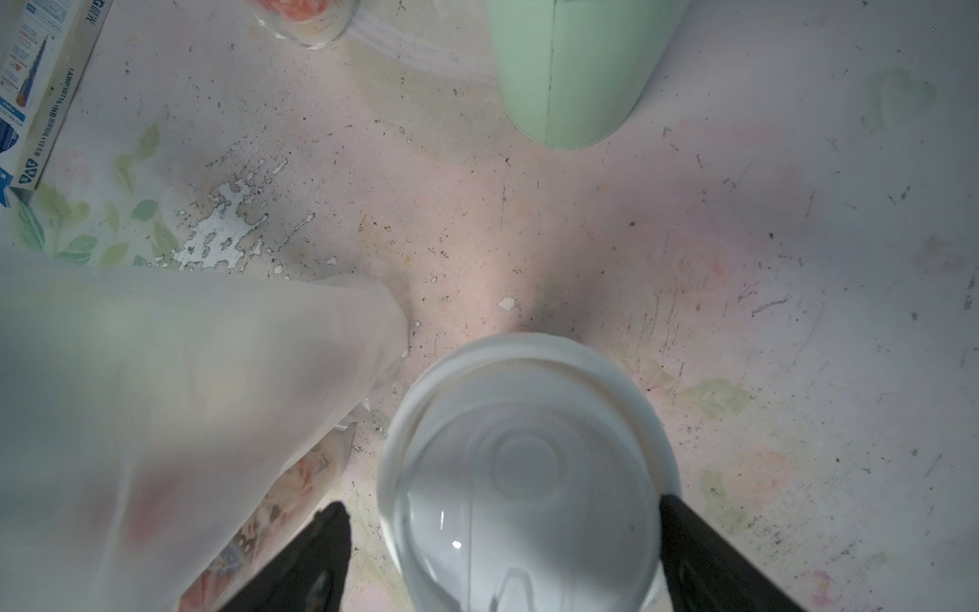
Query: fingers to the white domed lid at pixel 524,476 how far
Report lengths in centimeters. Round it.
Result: 2
